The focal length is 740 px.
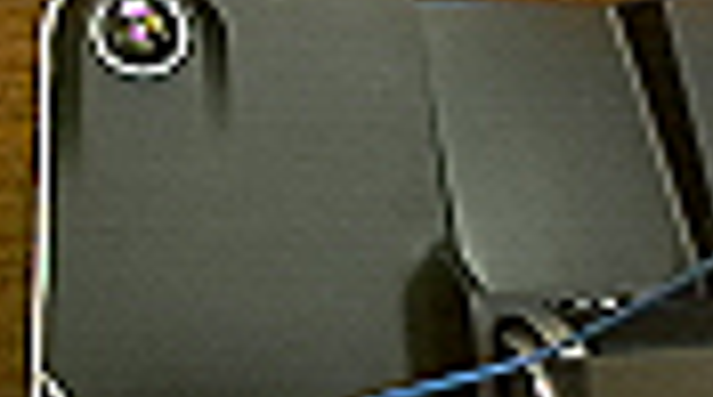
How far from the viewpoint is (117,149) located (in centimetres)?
42.6

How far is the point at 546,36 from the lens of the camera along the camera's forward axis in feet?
1.811

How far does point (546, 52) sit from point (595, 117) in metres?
0.062

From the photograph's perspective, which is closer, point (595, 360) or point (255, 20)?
point (595, 360)

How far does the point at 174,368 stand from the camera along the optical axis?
0.391 meters

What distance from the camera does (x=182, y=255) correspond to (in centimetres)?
41.3

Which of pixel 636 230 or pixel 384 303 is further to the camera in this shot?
pixel 636 230

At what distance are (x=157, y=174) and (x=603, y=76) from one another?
332 mm

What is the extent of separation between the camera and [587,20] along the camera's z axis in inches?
22.34

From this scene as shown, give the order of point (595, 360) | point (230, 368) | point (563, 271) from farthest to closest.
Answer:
point (563, 271) > point (230, 368) > point (595, 360)

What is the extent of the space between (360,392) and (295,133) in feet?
0.516

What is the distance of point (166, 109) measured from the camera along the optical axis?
1.434ft

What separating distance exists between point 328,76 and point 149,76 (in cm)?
10.4

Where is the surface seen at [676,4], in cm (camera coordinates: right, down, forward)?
(24.0, -14.6, 53.9)

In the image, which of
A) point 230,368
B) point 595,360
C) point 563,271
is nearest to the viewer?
point 595,360

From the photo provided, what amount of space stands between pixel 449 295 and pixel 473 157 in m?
0.114

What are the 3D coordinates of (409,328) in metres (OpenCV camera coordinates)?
(0.030, 0.073, 0.410)

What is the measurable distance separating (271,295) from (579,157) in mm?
244

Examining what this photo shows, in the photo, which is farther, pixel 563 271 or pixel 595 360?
pixel 563 271

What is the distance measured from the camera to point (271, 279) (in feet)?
1.357

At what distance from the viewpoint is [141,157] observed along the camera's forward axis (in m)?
0.427

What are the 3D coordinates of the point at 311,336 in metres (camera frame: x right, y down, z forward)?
(-0.024, 0.076, 0.403)

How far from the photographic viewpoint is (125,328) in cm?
39.6
